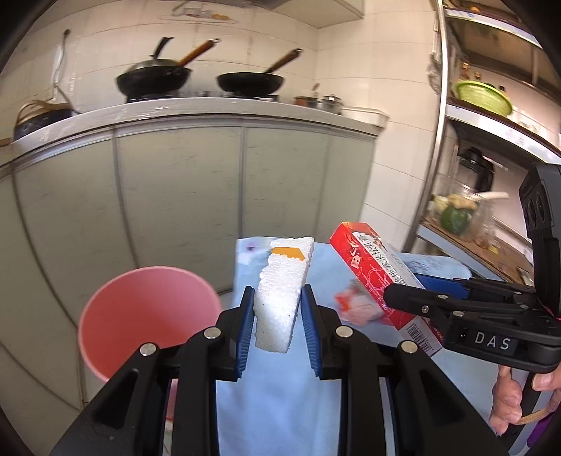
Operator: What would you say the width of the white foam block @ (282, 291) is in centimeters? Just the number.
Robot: 2.5
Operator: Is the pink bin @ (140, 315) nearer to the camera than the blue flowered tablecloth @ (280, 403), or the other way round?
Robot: blue flowered tablecloth
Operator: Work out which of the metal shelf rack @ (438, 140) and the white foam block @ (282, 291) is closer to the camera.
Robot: white foam block
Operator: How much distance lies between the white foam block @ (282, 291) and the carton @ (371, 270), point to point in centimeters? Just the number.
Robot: 8.1
